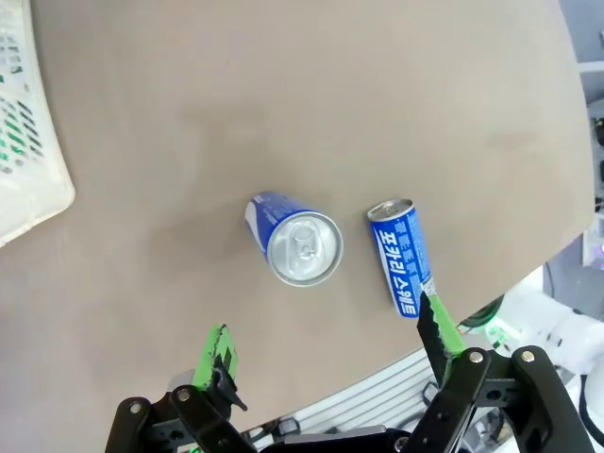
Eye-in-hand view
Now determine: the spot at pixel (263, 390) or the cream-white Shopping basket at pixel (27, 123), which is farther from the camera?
spot at pixel (263, 390)
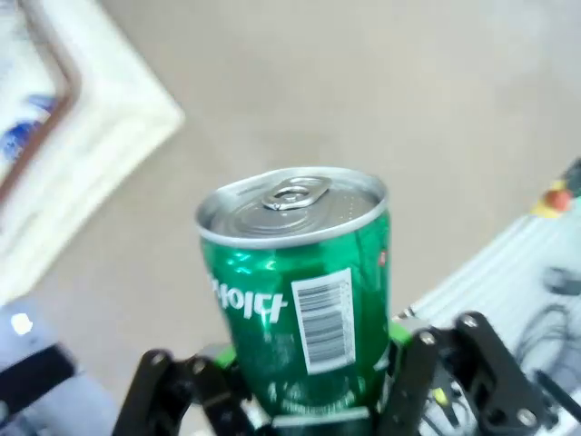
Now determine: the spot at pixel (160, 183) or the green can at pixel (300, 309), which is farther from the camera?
spot at pixel (160, 183)
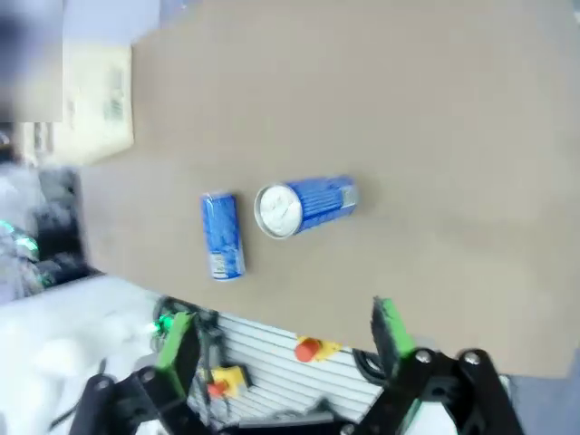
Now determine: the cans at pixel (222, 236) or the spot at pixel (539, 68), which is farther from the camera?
cans at pixel (222, 236)
